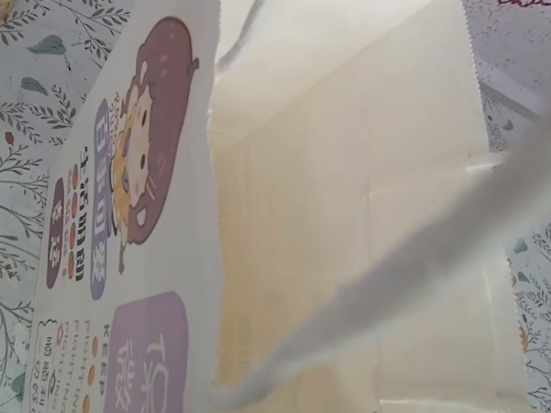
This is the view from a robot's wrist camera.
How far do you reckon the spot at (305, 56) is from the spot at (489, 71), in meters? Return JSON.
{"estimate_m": 0.612}
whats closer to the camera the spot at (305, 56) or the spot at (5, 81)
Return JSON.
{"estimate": "spot at (305, 56)"}
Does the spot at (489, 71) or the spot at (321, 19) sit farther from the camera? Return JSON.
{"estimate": "spot at (489, 71)"}
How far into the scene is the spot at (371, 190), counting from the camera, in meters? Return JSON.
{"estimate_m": 0.208}
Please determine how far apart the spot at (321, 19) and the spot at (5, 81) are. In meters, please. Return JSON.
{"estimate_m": 0.278}
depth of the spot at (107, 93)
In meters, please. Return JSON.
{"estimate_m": 0.199}
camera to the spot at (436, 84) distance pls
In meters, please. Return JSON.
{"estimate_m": 0.192}
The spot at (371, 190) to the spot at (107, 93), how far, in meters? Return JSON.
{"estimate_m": 0.123}
